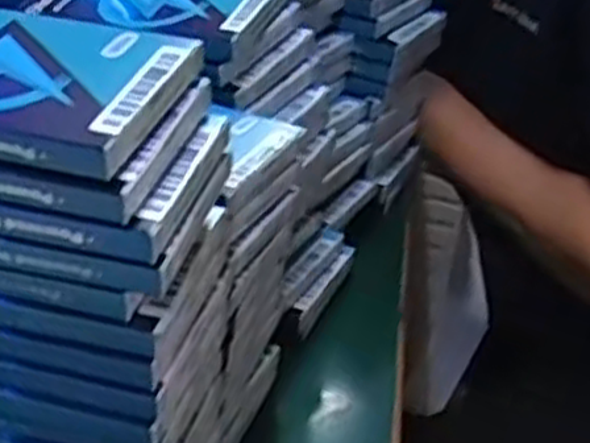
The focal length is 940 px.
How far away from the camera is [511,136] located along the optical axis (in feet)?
2.18

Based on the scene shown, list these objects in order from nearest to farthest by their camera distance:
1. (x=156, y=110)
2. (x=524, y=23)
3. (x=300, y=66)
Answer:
1. (x=156, y=110)
2. (x=300, y=66)
3. (x=524, y=23)

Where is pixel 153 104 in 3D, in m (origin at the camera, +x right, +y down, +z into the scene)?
(-0.046, -0.038, 0.303)

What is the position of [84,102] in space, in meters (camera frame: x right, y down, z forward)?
(-0.066, -0.037, 0.294)

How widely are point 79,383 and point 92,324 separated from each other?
0.089 ft

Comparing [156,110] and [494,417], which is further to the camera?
[494,417]

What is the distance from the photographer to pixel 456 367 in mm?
983

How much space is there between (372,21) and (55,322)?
0.35 m

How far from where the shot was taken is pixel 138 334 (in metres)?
0.31

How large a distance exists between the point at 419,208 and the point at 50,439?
0.67 meters

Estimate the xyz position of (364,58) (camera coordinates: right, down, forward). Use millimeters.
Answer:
(44, -104, 602)

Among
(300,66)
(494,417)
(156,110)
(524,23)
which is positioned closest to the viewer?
(156,110)

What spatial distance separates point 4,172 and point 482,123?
44.8cm

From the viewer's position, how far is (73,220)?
29.1 centimetres

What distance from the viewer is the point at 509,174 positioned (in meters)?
0.64

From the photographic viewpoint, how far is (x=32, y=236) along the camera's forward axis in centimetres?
29.8

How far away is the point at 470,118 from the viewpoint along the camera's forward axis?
67.8cm

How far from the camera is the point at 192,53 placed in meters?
0.32

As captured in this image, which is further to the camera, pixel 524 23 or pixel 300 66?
pixel 524 23

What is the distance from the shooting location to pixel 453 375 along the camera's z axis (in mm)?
980

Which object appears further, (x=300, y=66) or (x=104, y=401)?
(x=300, y=66)

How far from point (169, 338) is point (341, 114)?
0.30 m

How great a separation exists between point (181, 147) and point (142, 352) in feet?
0.23
